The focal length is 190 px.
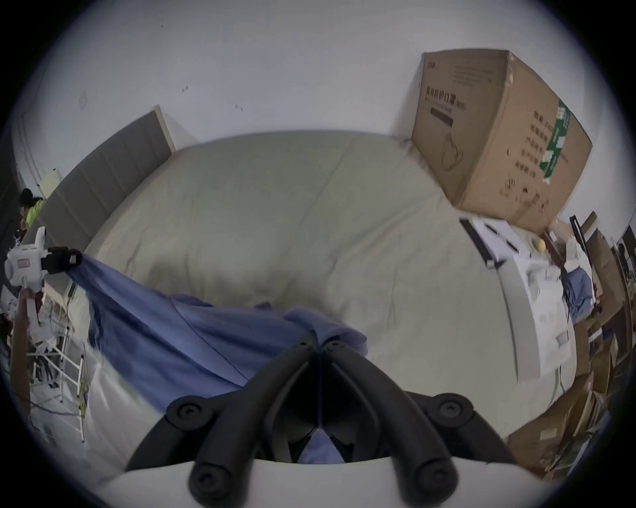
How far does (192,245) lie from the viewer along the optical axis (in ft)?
1.241

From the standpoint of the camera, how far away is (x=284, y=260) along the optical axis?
0.348 meters

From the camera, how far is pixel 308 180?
51.4 cm

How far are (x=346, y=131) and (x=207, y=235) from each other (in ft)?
2.653

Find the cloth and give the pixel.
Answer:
[165, 329]

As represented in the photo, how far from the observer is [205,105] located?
2.397ft

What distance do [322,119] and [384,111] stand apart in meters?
0.320

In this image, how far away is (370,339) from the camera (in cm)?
26.1

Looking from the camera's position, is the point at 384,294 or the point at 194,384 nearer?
the point at 194,384

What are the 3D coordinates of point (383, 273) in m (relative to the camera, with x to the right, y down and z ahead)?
(0.119, 0.034, 0.328)

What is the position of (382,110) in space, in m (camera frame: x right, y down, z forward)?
(0.323, -0.717, 0.725)

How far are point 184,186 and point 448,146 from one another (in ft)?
3.073

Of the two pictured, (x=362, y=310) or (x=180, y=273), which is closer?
(x=362, y=310)

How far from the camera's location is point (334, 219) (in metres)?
0.412

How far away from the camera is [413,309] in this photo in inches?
11.23

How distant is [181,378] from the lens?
0.187 m

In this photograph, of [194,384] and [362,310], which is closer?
[194,384]

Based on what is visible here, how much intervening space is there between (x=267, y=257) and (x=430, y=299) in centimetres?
31.3
